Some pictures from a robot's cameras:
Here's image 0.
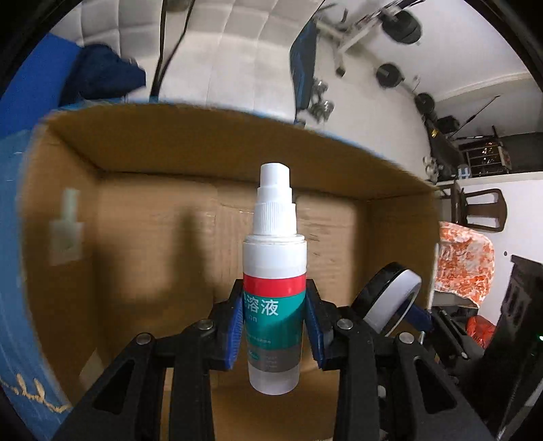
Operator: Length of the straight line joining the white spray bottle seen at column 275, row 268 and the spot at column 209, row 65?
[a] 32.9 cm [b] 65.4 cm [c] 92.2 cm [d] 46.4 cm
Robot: b
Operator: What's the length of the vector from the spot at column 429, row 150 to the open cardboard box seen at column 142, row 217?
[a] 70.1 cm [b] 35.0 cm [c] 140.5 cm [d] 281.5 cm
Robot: d
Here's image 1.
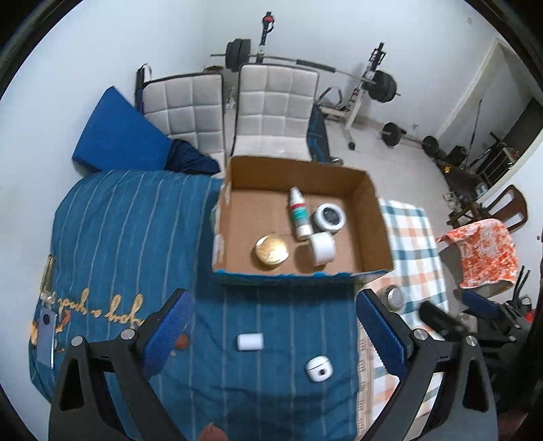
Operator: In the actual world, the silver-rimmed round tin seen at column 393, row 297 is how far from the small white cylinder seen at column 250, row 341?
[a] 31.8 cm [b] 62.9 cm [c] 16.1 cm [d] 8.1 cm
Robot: a
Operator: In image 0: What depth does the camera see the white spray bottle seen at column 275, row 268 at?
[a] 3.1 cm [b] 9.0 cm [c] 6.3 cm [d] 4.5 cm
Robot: b
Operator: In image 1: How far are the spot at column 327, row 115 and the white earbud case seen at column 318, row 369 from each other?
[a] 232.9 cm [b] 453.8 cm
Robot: a
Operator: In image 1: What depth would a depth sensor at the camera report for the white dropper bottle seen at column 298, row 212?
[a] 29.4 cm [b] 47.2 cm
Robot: b
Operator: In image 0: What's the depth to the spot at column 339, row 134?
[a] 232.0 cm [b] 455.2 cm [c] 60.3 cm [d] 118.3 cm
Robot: d
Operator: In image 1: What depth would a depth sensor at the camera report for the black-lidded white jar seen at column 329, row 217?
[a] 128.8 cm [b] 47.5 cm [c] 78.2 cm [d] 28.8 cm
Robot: b
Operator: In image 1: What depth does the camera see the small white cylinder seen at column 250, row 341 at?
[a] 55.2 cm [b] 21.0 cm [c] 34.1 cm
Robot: c
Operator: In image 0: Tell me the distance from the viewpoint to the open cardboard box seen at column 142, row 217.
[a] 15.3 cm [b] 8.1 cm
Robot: a
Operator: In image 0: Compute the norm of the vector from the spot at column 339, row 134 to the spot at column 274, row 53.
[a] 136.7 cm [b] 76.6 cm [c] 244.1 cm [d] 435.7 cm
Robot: b
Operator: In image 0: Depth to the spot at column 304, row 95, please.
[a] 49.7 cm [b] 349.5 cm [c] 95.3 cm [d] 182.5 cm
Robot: c
